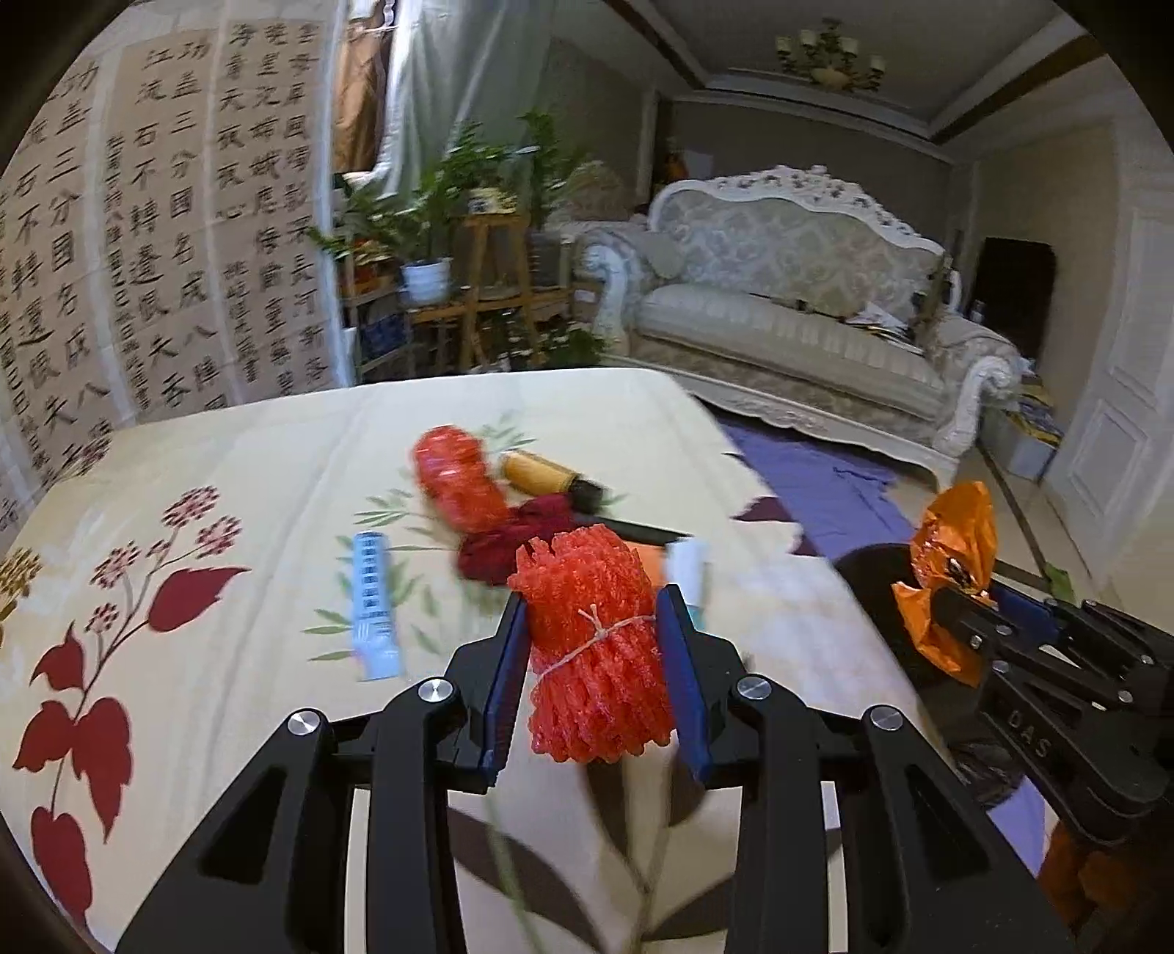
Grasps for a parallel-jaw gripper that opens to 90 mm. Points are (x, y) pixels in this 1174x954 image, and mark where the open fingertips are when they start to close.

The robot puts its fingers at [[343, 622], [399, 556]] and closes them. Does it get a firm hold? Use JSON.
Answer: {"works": false, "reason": "slips"}

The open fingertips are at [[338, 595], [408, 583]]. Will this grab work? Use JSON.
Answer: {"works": true}

